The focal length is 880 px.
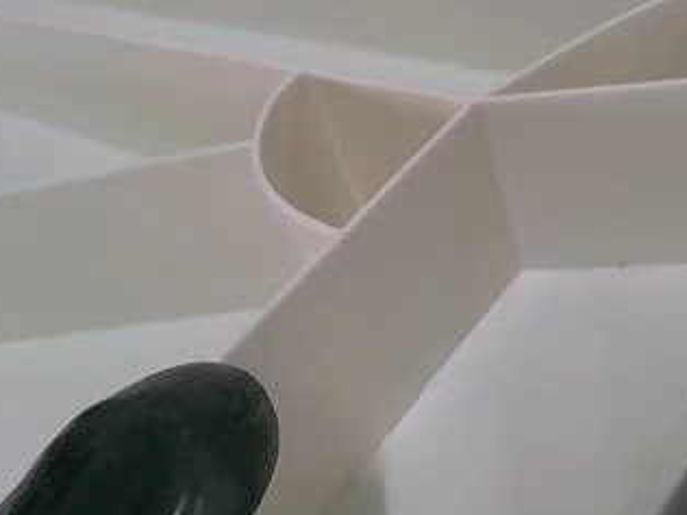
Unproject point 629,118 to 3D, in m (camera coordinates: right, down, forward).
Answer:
(0.046, -0.022, 0.138)

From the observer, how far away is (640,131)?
13.6 cm

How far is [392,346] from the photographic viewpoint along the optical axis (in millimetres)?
137

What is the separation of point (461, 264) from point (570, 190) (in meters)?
0.022

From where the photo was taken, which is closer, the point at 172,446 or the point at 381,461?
the point at 172,446

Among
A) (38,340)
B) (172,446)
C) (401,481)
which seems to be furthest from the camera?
(38,340)

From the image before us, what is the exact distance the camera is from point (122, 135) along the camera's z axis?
0.778ft

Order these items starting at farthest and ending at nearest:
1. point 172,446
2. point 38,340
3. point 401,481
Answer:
point 38,340 → point 401,481 → point 172,446

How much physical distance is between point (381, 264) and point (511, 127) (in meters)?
0.034

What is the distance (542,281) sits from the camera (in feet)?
0.477

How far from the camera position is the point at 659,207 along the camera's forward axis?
13.7 centimetres

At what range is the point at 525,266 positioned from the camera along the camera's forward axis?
5.79 inches

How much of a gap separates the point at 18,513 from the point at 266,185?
0.103m

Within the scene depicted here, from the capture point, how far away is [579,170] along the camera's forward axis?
142mm

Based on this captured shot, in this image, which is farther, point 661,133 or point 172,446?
point 661,133

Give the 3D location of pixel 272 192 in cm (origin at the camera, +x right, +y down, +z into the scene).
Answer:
(-1.2, -1.2, 16.3)

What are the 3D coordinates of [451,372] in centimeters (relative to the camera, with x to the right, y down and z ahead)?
(1.7, 1.8, 13.8)

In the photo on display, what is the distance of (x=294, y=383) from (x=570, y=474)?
41 millimetres

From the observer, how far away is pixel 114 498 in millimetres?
69

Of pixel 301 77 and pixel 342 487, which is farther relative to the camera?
pixel 301 77

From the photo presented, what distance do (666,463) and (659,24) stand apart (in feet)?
0.282

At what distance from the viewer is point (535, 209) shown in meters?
0.148

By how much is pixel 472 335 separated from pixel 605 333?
0.021 m
